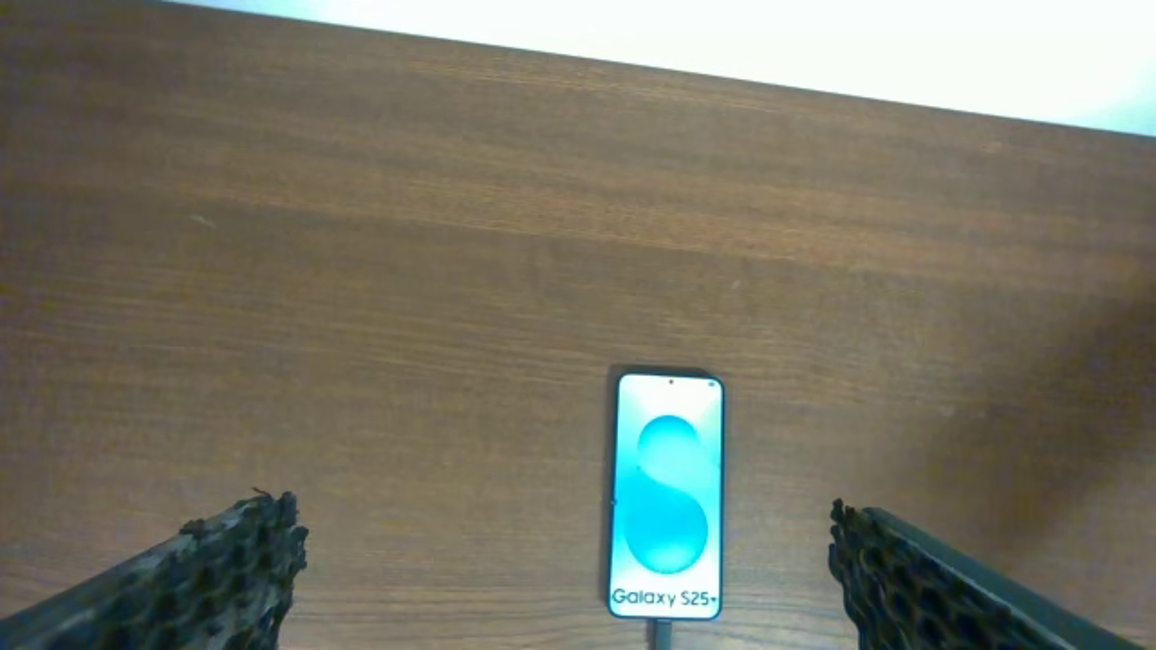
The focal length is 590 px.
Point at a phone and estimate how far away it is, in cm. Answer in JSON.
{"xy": [669, 403], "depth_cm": 40.3}
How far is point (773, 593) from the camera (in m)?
0.395
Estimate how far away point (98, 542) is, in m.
0.356
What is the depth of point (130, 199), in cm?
39.8
